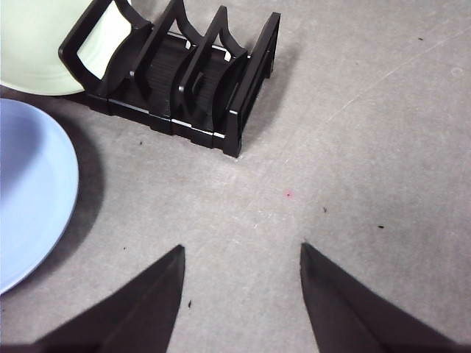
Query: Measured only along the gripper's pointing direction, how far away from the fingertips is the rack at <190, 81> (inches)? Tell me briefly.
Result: Roughly 7.4in.
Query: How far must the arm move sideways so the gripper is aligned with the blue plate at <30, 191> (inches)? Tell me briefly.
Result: Should be 7.9in to the left.
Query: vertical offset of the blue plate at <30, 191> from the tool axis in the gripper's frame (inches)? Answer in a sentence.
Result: For the arm to point straight at the blue plate at <30, 191>, its up/down shift in the end effector's frame is 2.2in down.
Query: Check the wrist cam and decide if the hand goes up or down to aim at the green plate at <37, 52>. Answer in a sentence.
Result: The answer is up.
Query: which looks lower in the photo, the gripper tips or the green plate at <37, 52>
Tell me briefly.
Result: In the photo, the gripper tips appear lower than the green plate at <37, 52>.
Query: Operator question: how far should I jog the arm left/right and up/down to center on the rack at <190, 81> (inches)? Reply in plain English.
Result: 1.7in to the left and 1.7in up to line up with the rack at <190, 81>.
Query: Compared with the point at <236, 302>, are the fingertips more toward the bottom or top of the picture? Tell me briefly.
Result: The fingertips are nearer the top of the picture than the point at <236, 302>.
